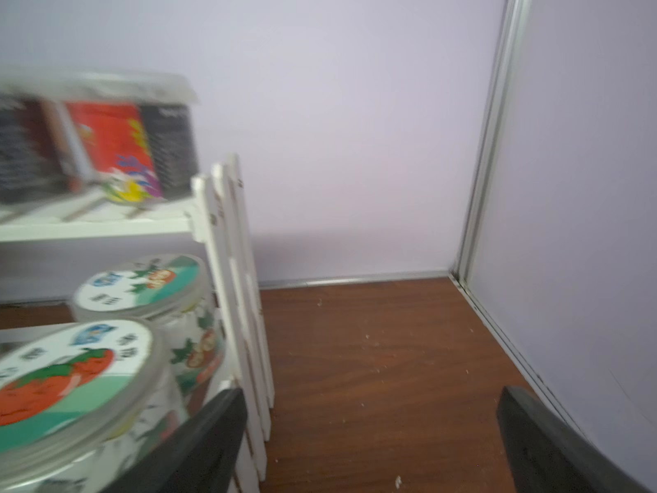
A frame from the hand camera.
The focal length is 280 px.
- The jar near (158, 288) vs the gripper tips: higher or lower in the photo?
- higher
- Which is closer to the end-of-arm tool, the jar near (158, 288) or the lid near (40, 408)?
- the lid
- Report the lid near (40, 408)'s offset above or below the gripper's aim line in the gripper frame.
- down by 1.3 inches
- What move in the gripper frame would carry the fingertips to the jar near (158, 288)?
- left by 6.6 inches, down by 1.4 inches and forward by 4.7 inches
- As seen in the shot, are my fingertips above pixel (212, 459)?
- yes
